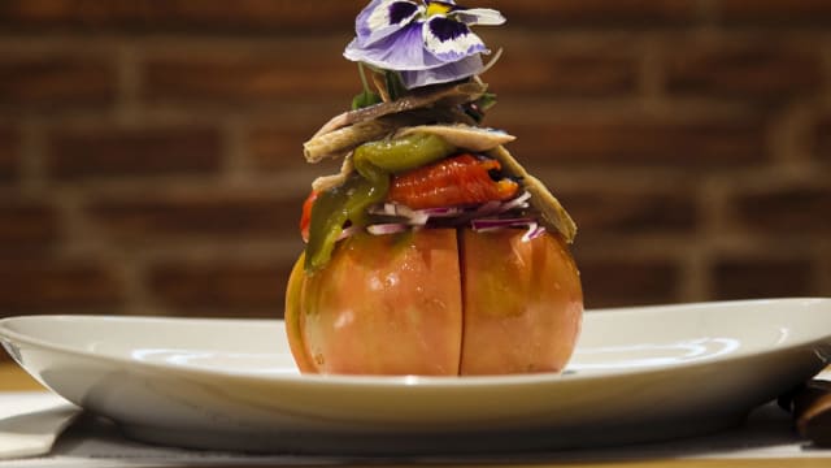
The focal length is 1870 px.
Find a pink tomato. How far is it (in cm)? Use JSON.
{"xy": [436, 304], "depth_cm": 55.6}
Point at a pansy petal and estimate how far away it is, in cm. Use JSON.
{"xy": [395, 51], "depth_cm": 56.7}
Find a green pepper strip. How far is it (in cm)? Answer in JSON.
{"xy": [365, 189], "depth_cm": 56.1}
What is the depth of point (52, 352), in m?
0.513
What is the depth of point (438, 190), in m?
0.553
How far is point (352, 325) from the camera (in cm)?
56.2
